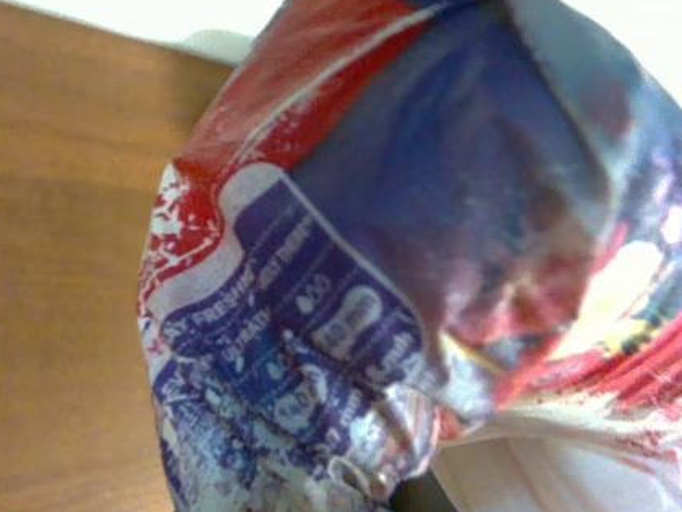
**i need the depth for pixel 308,473**
Estimated at 6.3 cm.

**What's the distance to pixel 562,316 from the camera position?**
Its depth is about 6.8 cm.

**From this vantage point, how far off is pixel 420,200?**
About 6.6 cm from the camera.

**Straight-line distance, pixel 420,200 to pixel 334,289?**
That's roughly 1.5 cm.

**Tell me how far it is between pixel 308,473 and pixel 562,316.**
Somewhere around 3.7 cm.

